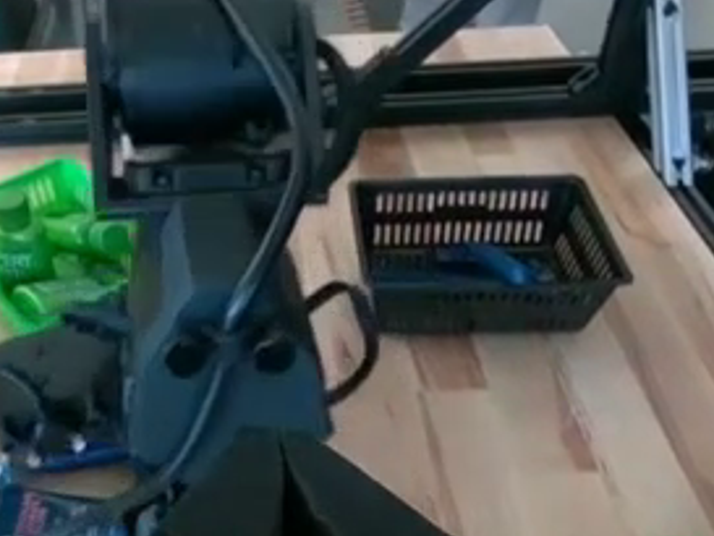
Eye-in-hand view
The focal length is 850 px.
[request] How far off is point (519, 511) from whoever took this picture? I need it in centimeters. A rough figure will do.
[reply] 46
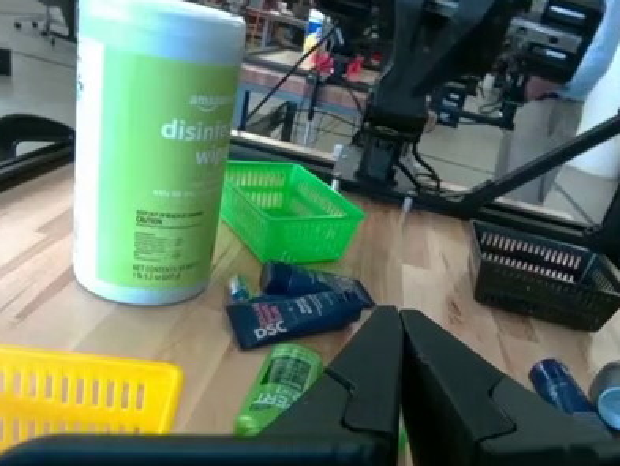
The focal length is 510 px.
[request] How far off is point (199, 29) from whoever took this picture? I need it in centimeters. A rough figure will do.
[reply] 33
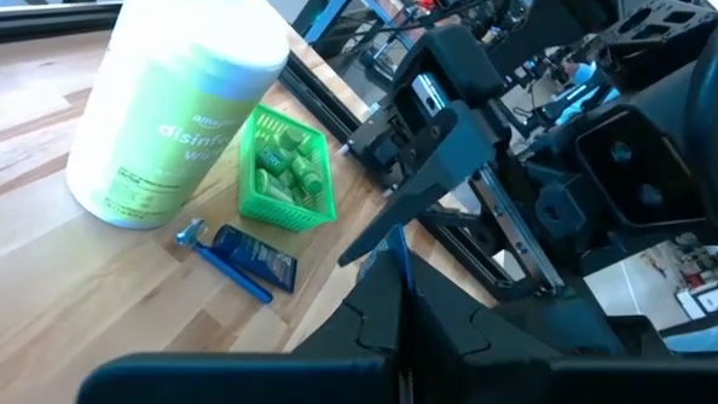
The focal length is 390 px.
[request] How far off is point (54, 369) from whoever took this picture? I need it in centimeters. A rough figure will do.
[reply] 27
